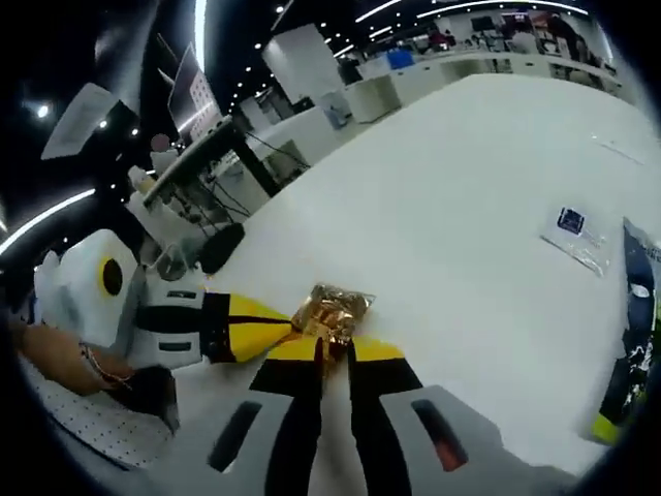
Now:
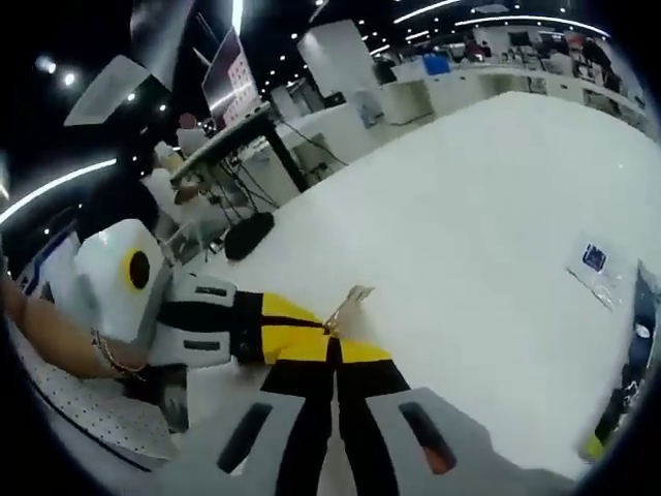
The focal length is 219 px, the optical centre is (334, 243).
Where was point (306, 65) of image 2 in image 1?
[272, 74]
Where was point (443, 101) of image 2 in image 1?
[409, 93]
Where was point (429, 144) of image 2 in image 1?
[391, 134]
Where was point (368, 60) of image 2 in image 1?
[333, 62]
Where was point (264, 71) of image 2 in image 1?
[232, 84]
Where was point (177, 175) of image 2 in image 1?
[149, 196]
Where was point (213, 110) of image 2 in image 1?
[181, 129]
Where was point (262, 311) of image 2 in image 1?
[230, 311]
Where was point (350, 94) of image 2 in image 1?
[318, 97]
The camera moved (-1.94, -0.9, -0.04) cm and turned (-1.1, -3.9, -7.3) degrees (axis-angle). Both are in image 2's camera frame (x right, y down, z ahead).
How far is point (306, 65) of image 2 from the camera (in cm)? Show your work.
Match in image 1: (272, 74)
Lens distortion: too large to triangulate
Depth ≈ 383.5 cm
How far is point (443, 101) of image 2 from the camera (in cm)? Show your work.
Match in image 1: (409, 93)
Lens distortion: too large to triangulate
Depth ≈ 201.9 cm
